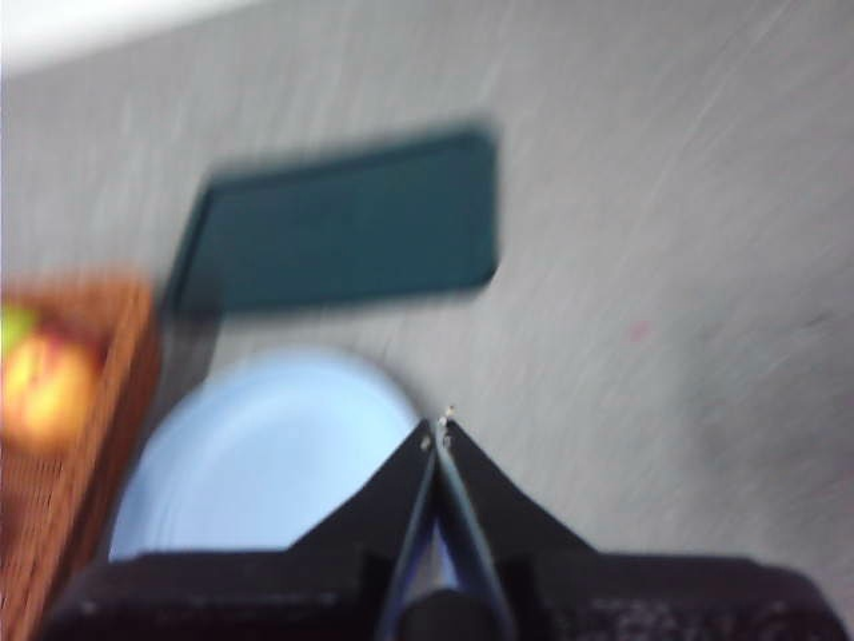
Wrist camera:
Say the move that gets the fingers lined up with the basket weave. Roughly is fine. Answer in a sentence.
The move is 22 centimetres left and 15 centimetres down.
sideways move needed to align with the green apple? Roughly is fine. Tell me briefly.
Approximately 30 centimetres left.
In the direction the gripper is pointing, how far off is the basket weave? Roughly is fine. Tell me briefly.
About 17 centimetres.
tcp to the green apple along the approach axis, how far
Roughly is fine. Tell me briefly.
29 centimetres more.
